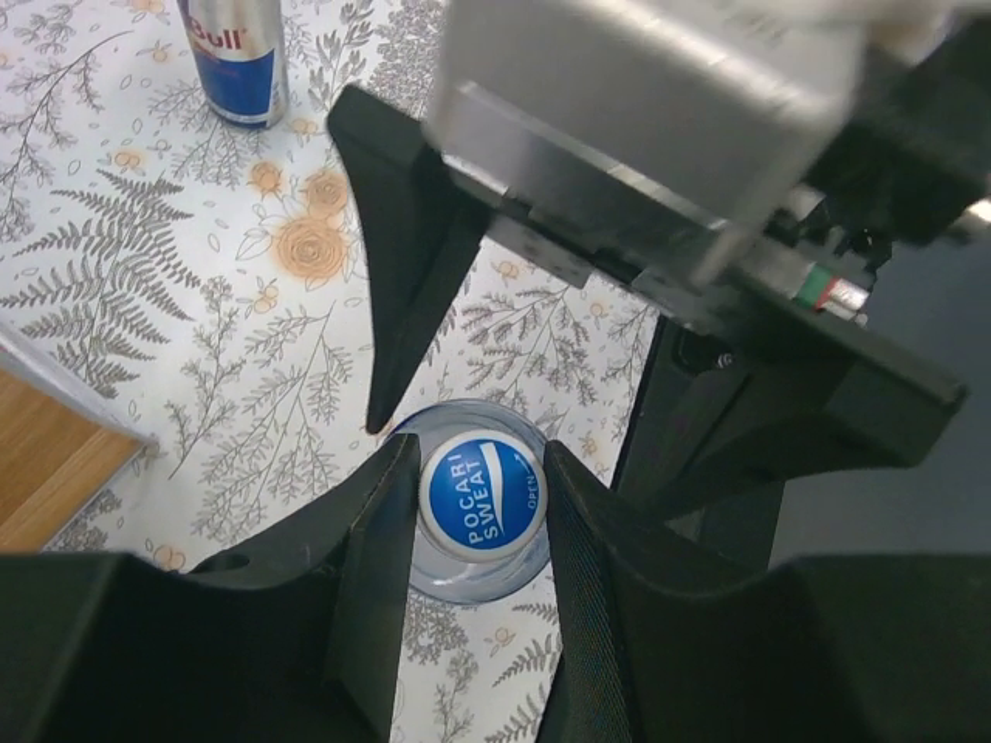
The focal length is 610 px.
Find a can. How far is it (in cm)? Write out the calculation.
Position in the image: (236, 34)
Endpoints: (198, 66), (285, 58)
Size in pixels = sqrt((285 - 198)^2 + (66 - 58)^2) = 87 px
Actual size: about 4.8 cm
Depth = focal length * actual size / size in pixels = 610 * 4.8 / 87 = 33.7 cm
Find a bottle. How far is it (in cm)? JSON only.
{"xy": [480, 545], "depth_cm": 13.2}
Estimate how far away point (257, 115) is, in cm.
37.8
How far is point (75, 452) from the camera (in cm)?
31.2
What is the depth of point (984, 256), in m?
0.532
